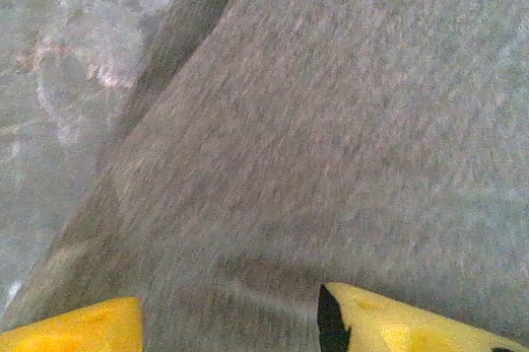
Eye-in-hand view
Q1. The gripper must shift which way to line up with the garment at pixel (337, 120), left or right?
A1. Right.

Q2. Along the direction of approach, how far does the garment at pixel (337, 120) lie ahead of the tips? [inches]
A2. 1.3 in.

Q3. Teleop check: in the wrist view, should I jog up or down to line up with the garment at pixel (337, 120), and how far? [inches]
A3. Up 1.3 in.

